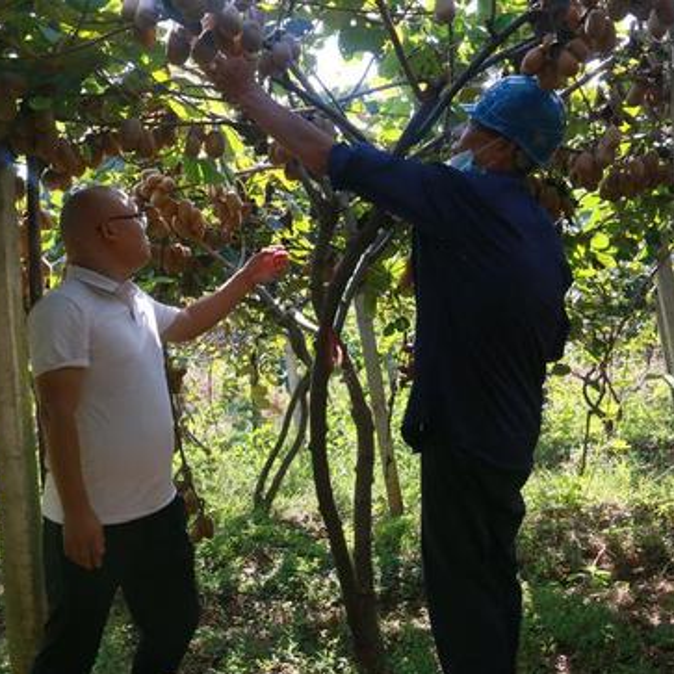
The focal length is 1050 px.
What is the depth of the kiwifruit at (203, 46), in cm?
207.4
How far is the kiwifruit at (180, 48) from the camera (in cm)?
214.1
